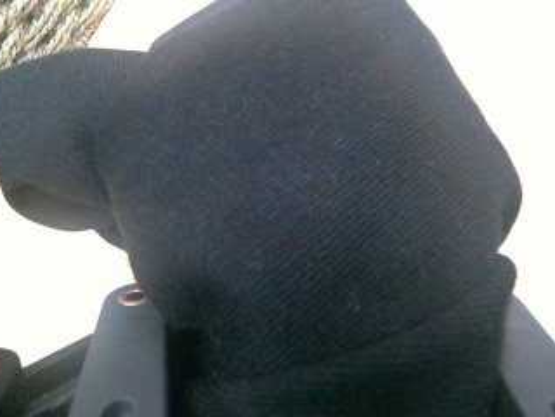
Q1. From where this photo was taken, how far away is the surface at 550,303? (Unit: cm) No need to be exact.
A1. Roughly 13 centimeters.

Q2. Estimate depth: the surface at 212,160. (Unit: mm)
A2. About 65 millimeters.

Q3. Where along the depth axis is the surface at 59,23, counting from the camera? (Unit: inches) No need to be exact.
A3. 6 inches.

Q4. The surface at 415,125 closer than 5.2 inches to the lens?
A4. yes

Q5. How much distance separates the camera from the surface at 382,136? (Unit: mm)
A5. Approximately 61 millimeters.

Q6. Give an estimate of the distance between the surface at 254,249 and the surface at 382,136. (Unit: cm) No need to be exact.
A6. I get 3 centimeters.

